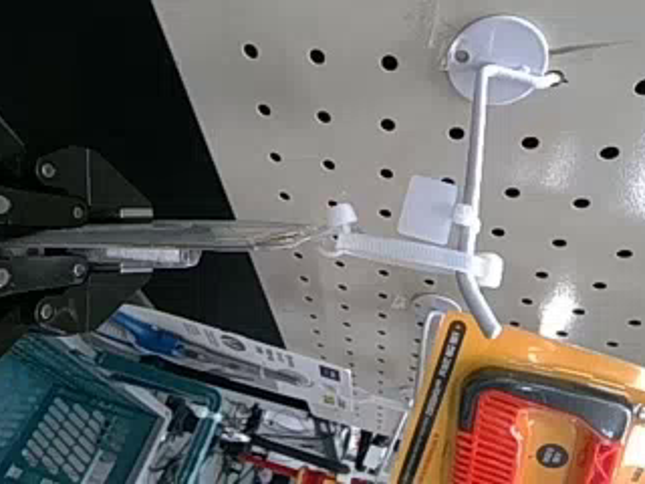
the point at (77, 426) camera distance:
47.0cm
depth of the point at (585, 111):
15.6cm
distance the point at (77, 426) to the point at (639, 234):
53.3cm
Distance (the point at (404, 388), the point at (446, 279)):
20.5cm
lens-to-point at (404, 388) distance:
42.8cm
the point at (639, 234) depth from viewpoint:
19.2cm
